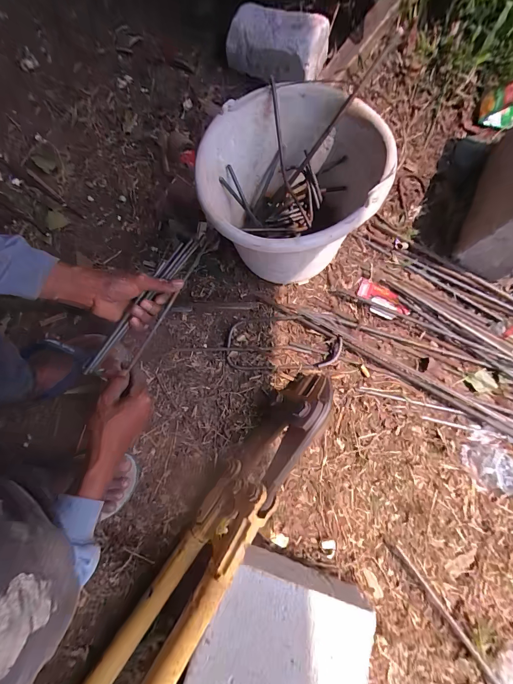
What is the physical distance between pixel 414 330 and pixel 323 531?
14.49 inches

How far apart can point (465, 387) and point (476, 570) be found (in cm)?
27.3

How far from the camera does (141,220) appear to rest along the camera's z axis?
60.8 cm

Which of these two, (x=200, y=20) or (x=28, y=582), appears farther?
(x=200, y=20)

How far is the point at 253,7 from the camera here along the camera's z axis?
0.587 m

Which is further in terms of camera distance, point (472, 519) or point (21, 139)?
point (21, 139)

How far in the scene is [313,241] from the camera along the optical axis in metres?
0.372

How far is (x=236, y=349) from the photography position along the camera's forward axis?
1.779ft

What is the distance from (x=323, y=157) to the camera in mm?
514

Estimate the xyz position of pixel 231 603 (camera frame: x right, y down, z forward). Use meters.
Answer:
(-0.031, 0.317, 0.369)

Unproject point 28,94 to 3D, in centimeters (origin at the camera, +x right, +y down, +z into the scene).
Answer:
(-46.5, -50.4, 62.2)

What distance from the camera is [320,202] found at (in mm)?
549

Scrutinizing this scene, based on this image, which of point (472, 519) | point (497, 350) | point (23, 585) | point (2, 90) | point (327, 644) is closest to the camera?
point (23, 585)

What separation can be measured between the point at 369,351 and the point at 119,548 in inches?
20.10

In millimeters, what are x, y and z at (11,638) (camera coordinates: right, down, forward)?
(-115, 139, 143)

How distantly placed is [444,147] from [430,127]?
0.170ft

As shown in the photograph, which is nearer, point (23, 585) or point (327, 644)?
point (23, 585)

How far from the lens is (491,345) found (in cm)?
53.0

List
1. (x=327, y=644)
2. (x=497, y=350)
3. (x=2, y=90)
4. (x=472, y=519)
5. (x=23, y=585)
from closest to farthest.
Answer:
(x=23, y=585) < (x=327, y=644) < (x=472, y=519) < (x=497, y=350) < (x=2, y=90)

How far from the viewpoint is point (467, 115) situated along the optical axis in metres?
0.635

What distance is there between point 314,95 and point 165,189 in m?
0.320

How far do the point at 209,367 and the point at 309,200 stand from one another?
0.353 m

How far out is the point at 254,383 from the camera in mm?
535
